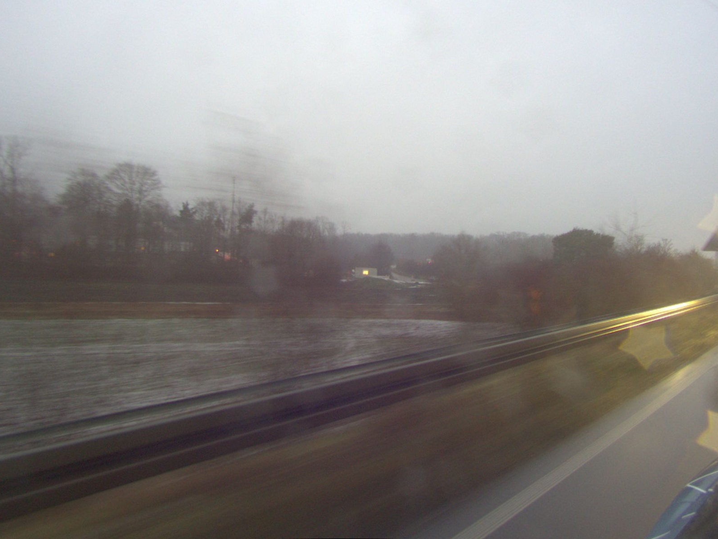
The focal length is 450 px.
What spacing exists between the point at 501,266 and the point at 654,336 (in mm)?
3577

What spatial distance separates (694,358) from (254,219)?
7.60 m

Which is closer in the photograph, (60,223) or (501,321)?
(60,223)

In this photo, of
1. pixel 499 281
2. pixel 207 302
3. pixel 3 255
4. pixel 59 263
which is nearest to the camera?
pixel 3 255

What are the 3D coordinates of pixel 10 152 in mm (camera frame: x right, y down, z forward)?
(-3306, -1065, 4090)

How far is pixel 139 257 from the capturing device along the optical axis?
509 centimetres

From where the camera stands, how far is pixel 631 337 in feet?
30.2

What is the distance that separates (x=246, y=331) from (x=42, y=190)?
306cm

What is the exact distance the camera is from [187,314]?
4.96m

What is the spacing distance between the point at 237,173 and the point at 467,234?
51.3m

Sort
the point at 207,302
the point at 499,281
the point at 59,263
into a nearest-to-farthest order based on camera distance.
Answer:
the point at 59,263 < the point at 207,302 < the point at 499,281

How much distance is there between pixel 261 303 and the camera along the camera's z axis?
253 inches

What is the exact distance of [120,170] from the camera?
18.7 feet

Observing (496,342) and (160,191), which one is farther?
(496,342)

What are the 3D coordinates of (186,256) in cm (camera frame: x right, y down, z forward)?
(-221, -17, 564)

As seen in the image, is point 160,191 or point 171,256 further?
point 160,191

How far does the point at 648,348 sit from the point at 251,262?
7247 millimetres

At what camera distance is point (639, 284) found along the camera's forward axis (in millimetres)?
18526

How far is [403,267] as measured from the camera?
25.9 feet

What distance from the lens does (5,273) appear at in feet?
11.9

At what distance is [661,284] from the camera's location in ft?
63.8

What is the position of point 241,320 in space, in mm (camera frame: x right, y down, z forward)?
(-1522, 637, 5717)

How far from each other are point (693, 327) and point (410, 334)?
299 inches
